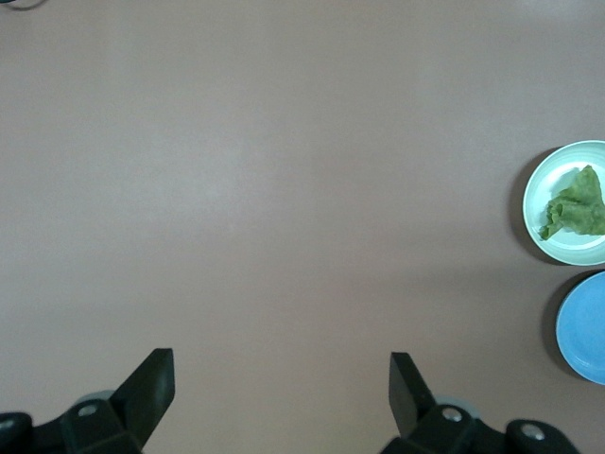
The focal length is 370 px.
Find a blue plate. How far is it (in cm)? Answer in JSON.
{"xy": [580, 321], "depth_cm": 61.2}
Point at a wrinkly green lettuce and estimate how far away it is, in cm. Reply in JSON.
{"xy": [577, 210], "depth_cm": 58.6}
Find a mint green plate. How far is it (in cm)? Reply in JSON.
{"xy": [570, 248], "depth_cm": 59.7}
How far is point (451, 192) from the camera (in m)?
0.611
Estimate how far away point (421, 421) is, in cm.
10.4
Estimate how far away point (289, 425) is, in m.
0.667
